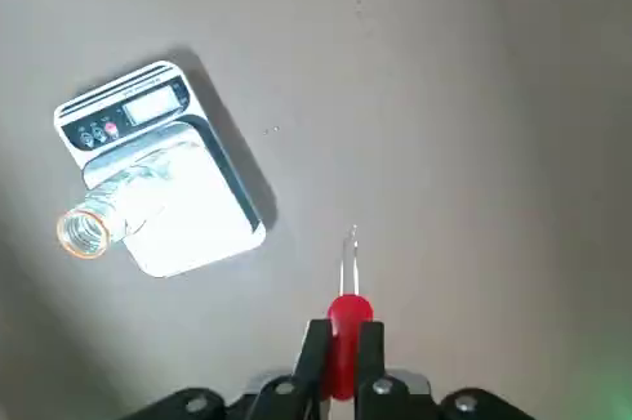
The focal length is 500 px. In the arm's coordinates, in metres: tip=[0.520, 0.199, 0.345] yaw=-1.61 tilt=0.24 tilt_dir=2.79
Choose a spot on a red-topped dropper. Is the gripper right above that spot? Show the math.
Red-topped dropper: at (347, 325)
Where the gripper would land: (394, 106)
Gap right in the image ≈ -0.001 m
Gap up in the image ≈ 0.006 m (measured in the arm's xy plane; from this camera angle, the point appears below the landing spot)
Image right, in the arm's axes = (cos(yaw), sin(yaw)) = (cos(-1.61), sin(-1.61)) = (-0.039, -0.999)
Image up, in the arm's axes = (-sin(yaw), cos(yaw)) = (0.999, -0.039)
Move = gap right × image right + gap up × image up = -0.001 × (-0.039, -0.999) + 0.006 × (0.999, -0.039) = (0.006, 0.001) m
Goal = tip + move = (0.520, 0.199) + (0.006, 0.001) = (0.526, 0.200) m
Length of the move = √(0.006² + 0.001²) = 0.006 m
Lined up (within 0.02 m)? 0.006 < 0.02, so yes
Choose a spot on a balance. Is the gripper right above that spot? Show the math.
Balance: at (159, 169)
Where the gripper would land: (394, 106)
Gap right in the image ≈ -0.222 m
Gap up in the image ≈ -0.054 m
Image right, in the arm's axes = (cos(yaw), sin(yaw)) = (cos(-1.61), sin(-1.61)) = (-0.039, -0.999)
Image up, in the arm's axes = (-sin(yaw), cos(yaw)) = (0.999, -0.039)
Move = gap right × image right + gap up × image up = -0.222 × (-0.039, -0.999) + (-0.054) × (0.999, -0.039) = (-0.045, 0.224) m
Goal = tip + move = (0.520, 0.199) + (-0.045, 0.224) = (0.475, 0.423) m
Length of the move = √((-0.045)² + 0.224²) = 0.228 m
Lined up (within 0.02 m)? 0.228 ≥ 0.02, so no
